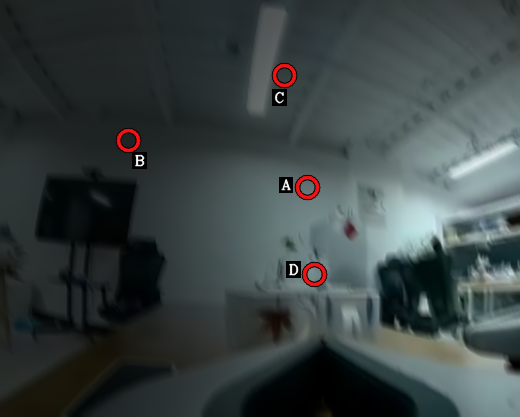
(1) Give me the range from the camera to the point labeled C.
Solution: about 2.27 m
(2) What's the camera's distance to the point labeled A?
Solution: about 2.99 m
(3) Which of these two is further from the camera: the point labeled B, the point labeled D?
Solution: the point labeled B
